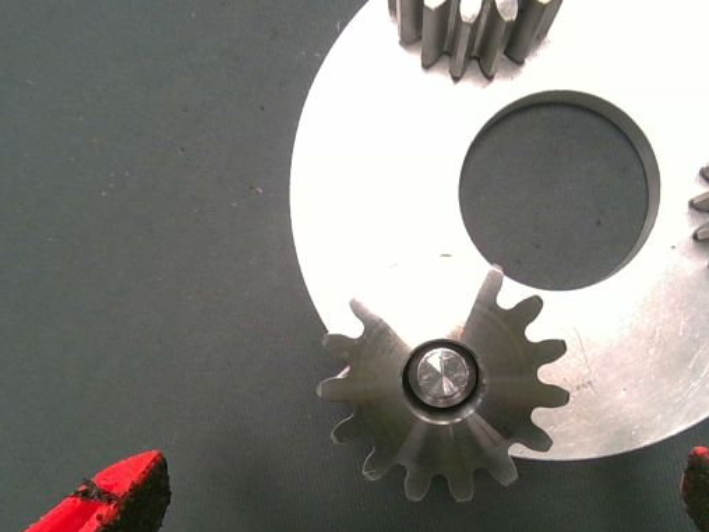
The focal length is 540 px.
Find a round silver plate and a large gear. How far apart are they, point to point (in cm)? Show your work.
Round silver plate: pixel (665, 338), depth ≈ 14.0 cm
Large gear: pixel (441, 401), depth ≈ 11.3 cm
Difference in the image plane ≈ 6.3 cm
Depth difference = 14.0 - 11.3 = 2.7 cm
Distance = √(difference in the image plane² + depth difference²) = √(6.3² + 2.7²) = 6.9 cm
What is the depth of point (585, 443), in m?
0.14
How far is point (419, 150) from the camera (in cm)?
14.1
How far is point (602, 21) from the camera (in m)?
0.14
